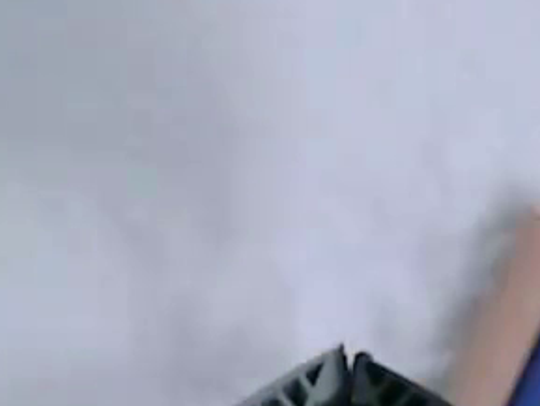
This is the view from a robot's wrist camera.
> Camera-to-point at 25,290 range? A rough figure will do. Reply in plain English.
Roughly 166 millimeters.
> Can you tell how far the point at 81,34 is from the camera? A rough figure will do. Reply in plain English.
Around 151 millimeters.
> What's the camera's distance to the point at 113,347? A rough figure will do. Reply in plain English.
The depth is 166 millimeters.
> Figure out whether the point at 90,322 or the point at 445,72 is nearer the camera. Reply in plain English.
The point at 445,72, it seems.
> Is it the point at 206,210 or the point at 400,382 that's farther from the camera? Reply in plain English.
I'd go with the point at 206,210.
